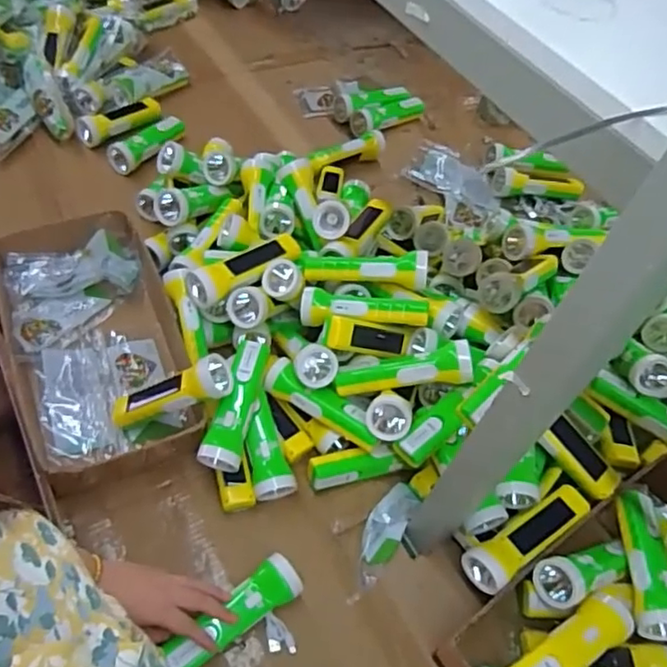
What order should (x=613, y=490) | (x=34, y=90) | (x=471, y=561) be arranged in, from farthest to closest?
(x=34, y=90), (x=613, y=490), (x=471, y=561)

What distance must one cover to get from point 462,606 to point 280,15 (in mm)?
1538

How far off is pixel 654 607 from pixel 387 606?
0.296 meters

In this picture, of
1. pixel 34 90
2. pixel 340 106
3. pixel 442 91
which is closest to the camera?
pixel 34 90

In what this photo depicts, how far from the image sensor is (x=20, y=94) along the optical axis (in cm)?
120.5

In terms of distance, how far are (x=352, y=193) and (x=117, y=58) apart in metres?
0.623

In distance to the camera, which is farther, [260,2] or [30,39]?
[260,2]

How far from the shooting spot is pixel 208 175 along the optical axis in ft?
3.414

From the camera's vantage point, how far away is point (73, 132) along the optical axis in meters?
1.172

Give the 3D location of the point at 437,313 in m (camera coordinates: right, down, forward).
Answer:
(0.138, -0.022, 0.852)

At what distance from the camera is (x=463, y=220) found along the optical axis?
1231mm

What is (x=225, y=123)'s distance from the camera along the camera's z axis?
136.0 cm

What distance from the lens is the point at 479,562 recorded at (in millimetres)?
692

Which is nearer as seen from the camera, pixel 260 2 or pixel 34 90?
pixel 34 90

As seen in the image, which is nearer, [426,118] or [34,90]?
[34,90]

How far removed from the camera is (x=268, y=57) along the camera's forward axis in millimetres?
1516

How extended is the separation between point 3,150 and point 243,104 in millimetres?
525

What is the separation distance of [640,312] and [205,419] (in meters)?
0.507

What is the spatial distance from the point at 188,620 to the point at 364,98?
1.143 meters

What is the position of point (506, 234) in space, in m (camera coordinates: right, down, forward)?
(0.269, -0.151, 1.013)

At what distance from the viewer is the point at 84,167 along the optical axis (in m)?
1.161

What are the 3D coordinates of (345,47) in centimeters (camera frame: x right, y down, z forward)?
(1.8, -70.6, 159.9)

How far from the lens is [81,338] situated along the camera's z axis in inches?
34.75
